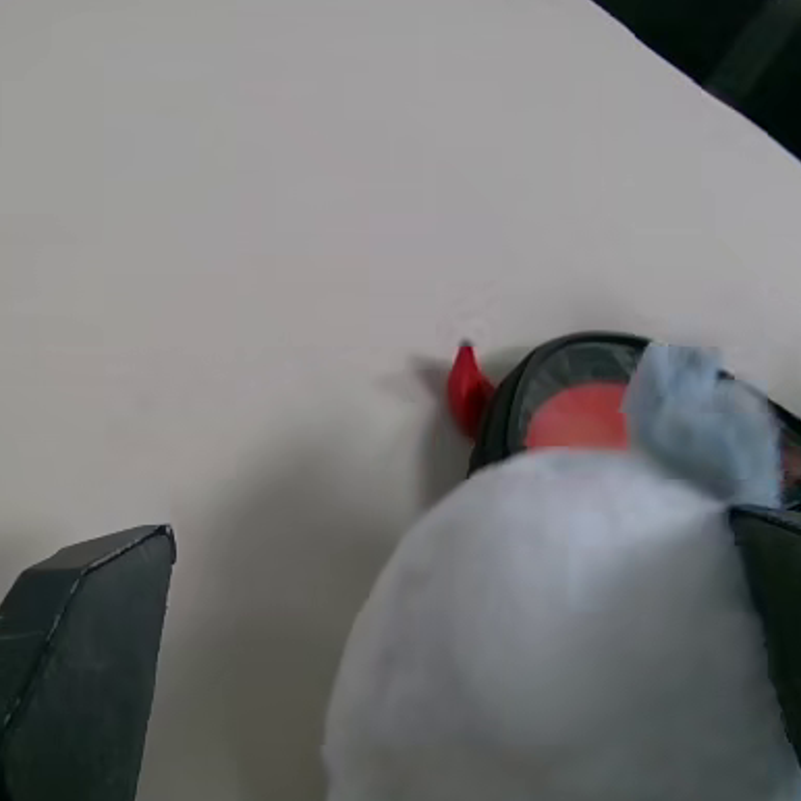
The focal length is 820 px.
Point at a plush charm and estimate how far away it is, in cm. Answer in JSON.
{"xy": [557, 714], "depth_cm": 9.4}
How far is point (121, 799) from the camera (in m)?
0.080
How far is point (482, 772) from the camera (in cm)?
9.5
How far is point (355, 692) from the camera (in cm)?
11.0
